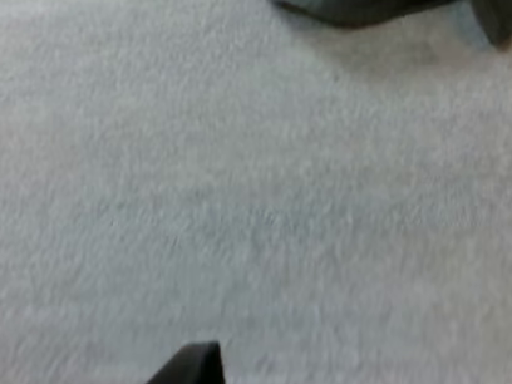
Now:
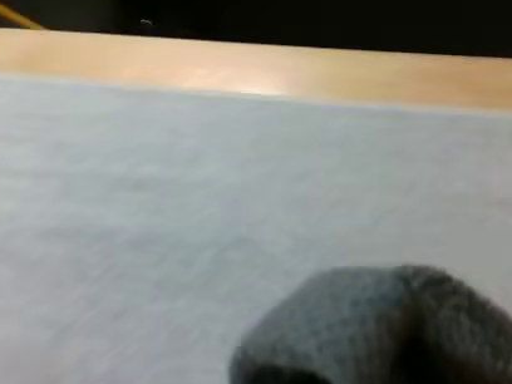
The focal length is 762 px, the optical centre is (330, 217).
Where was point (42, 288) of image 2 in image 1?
[39, 52]
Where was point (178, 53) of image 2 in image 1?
out of view
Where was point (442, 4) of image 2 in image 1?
out of view
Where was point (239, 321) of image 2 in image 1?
[197, 35]
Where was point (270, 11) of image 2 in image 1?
out of view
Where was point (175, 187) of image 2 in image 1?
out of view
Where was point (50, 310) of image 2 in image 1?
[48, 65]
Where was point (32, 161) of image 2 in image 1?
out of view
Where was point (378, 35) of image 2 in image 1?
out of view
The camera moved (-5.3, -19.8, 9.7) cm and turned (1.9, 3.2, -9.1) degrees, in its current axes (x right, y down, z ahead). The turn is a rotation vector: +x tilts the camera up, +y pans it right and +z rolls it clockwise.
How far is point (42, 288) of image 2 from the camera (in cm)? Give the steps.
Match in image 1: (39, 52)
Lens distortion: small
With the camera's turn undone = (39, 52) rotated by (-1.9, -3.2, 9.1) degrees = (20, 27)
Shift in y = 27 - 288 = -261 px
Pixels from centre = 27 - 217 = -190 px
Depth = (focal length * move down - pixels from centre * move ahead) / shift = (762 * (-19.8) - (-190) * 9.7) / (-261) = (-15087.6 - (-1843)) / (-261) = -13244.6 / (-261) = 50.7 cm
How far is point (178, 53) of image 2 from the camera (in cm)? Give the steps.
Match in image 1: out of view, so can't triangulate
Estimated depth ~ 60.0 cm
